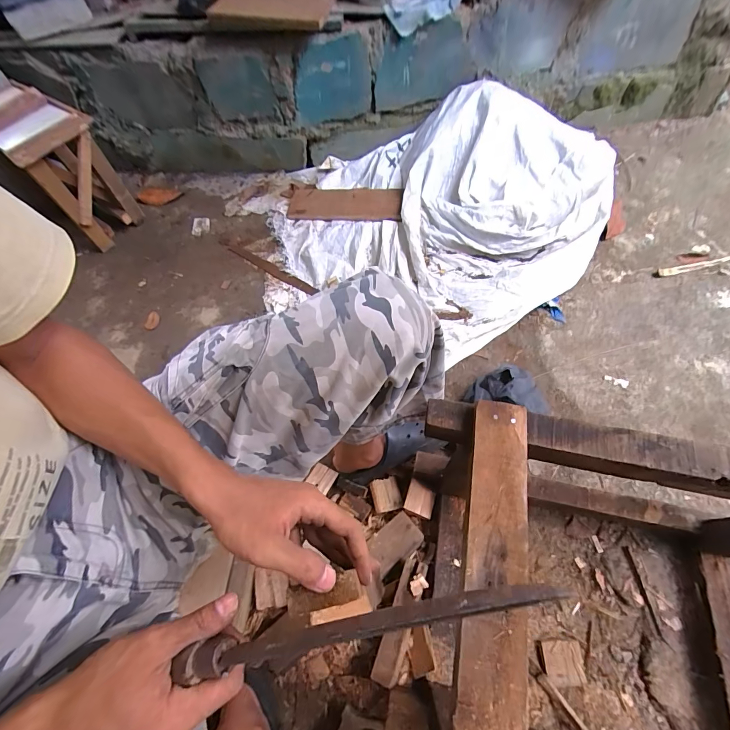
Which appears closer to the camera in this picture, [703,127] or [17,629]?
[17,629]

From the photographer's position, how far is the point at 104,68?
3.318 ft

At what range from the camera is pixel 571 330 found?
87.9cm

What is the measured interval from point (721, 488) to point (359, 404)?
423 millimetres

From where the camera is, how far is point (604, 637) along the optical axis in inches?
24.52

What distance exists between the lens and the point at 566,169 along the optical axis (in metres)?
1.001

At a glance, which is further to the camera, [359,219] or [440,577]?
[359,219]

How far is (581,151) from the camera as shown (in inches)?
39.14

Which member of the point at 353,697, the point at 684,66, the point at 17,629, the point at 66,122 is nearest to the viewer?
the point at 17,629

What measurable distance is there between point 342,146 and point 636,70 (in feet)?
3.190

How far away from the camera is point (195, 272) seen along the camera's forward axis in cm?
104.7

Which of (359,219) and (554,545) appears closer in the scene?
(554,545)

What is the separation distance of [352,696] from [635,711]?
1.489ft

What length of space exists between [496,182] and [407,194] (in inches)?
10.52

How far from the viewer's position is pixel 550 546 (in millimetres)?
672

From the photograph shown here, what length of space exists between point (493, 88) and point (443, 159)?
0.743 feet

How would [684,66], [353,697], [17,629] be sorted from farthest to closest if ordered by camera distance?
[684,66] → [353,697] → [17,629]

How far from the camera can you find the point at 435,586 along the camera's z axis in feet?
2.039

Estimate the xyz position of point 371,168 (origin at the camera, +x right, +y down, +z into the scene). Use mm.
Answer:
(21, -648, 1179)

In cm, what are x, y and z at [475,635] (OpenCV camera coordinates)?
(10.3, 25.2, 33.4)

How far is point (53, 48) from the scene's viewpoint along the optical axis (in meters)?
0.993

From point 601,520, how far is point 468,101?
3.718ft

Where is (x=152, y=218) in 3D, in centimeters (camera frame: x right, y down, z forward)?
(-70.5, -48.5, 118.6)
